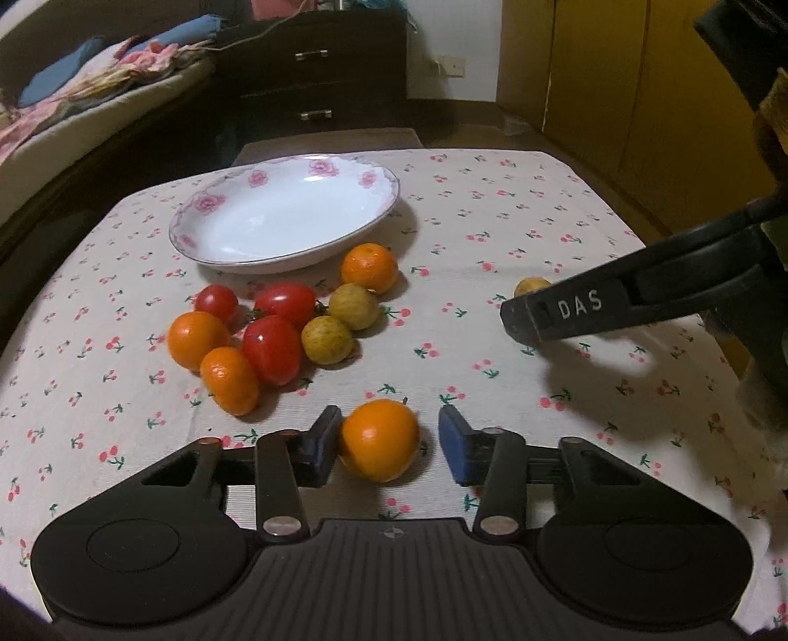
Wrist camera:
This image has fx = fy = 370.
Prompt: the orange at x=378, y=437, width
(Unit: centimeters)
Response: 3.2 cm

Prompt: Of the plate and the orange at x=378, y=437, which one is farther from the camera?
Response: the plate

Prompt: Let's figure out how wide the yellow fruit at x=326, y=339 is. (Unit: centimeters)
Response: 2.5 cm

